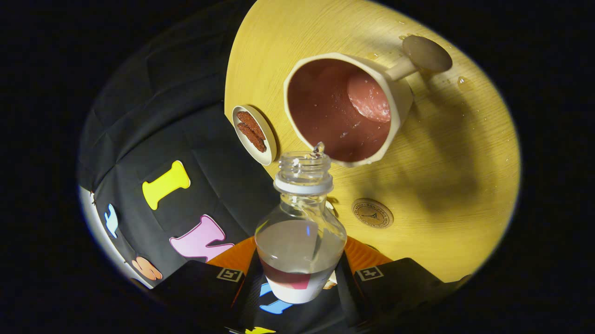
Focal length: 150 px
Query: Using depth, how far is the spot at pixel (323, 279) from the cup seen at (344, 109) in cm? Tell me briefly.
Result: I get 17.6cm.
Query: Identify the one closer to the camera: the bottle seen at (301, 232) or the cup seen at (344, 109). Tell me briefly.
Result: The bottle sits closer.
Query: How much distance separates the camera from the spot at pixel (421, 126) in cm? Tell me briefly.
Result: Somewhere near 11.4cm.
